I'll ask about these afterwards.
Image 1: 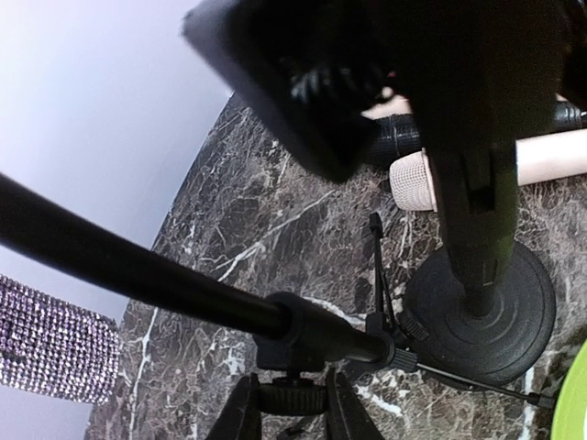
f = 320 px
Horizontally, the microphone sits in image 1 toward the left.
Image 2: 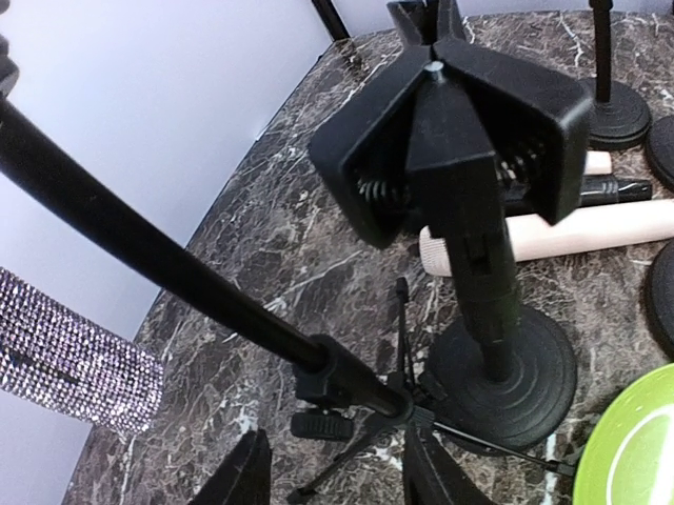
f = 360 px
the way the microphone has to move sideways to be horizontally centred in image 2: right.
